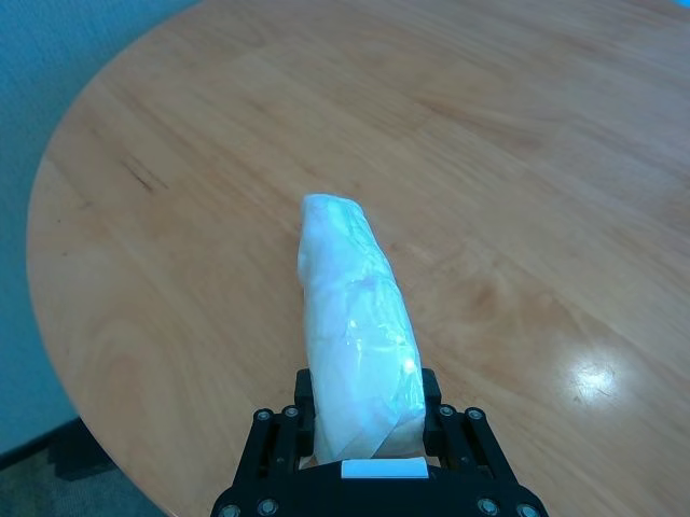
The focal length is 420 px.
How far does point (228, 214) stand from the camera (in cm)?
25.5

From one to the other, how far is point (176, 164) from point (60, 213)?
0.075 metres

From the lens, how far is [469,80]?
1.107ft

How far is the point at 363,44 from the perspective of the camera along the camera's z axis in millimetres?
370

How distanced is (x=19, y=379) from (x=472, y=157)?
78.7cm

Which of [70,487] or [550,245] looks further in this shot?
[70,487]

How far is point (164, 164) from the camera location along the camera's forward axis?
11.04 inches

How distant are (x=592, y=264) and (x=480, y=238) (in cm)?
6.2

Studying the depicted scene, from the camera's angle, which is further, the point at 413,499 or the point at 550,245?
the point at 550,245

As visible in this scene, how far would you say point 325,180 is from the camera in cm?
27.2

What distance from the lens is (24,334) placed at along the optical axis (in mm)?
632

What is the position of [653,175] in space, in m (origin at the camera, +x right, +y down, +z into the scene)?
(0.206, -0.058, 0.275)

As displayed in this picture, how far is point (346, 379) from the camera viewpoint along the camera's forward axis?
146 mm

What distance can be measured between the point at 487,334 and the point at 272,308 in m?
0.109

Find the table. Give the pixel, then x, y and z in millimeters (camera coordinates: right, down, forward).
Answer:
(518,162), at (119, -68, 282)

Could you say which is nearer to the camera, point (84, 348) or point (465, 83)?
point (84, 348)

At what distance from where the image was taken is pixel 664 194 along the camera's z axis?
26.4 centimetres

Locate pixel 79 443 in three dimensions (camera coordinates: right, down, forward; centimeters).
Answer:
(-53.2, 36.9, 85.5)
